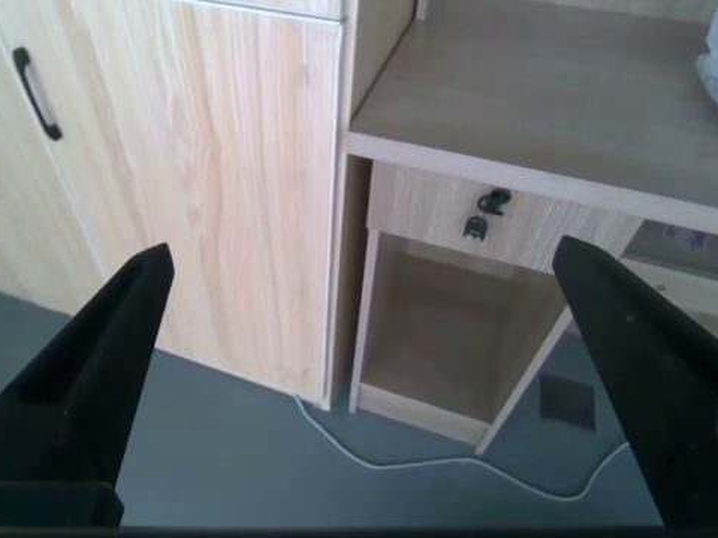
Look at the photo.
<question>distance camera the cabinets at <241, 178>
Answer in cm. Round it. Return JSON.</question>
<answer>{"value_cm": 59}</answer>
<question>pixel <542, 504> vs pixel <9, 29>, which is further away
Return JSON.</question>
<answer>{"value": "pixel <542, 504>"}</answer>
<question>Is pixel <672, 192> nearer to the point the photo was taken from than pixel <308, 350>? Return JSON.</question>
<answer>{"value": true}</answer>
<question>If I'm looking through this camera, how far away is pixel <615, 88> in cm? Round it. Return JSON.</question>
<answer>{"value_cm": 61}</answer>
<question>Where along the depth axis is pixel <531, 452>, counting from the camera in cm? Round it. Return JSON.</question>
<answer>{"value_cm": 98}</answer>
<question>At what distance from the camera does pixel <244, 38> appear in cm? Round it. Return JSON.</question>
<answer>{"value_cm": 47}</answer>
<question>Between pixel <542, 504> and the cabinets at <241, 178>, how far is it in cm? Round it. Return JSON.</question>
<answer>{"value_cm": 80}</answer>
